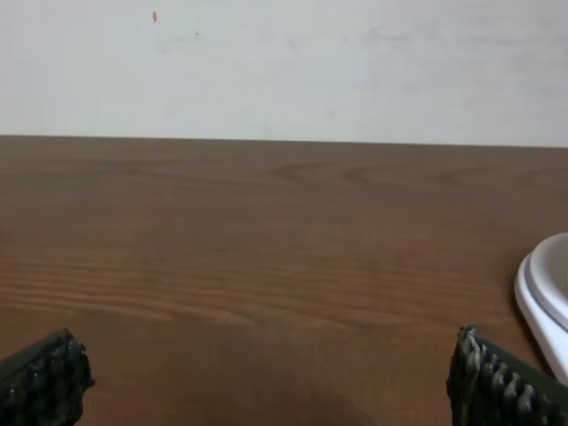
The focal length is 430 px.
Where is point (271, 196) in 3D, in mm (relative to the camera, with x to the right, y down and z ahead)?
(-14, -18, 479)

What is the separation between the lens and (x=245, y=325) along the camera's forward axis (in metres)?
0.317

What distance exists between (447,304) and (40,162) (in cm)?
51.5

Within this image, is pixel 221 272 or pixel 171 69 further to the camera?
pixel 171 69

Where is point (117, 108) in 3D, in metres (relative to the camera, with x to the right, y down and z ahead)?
(-0.237, -0.149, 0.599)

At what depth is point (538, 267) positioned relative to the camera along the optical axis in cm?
32.0

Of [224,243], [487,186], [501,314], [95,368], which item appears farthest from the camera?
[487,186]

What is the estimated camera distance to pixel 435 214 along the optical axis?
17.65 inches

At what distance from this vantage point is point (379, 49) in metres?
0.539

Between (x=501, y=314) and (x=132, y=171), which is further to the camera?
(x=132, y=171)

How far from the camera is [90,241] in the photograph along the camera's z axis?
403 millimetres

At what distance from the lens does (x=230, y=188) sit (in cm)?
49.4

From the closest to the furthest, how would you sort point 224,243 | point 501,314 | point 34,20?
point 501,314 < point 224,243 < point 34,20

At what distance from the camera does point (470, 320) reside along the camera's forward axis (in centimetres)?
32.4

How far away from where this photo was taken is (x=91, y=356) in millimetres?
291

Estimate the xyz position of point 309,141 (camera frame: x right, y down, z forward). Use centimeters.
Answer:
(3.6, -10.2, 61.0)

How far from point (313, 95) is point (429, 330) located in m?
0.363

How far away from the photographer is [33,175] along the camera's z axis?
1.708ft

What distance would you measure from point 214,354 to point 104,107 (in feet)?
1.458

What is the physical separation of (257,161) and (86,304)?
0.290m

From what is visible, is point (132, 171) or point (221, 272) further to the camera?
point (132, 171)

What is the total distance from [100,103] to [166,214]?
25.8cm

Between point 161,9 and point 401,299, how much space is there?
0.448 metres
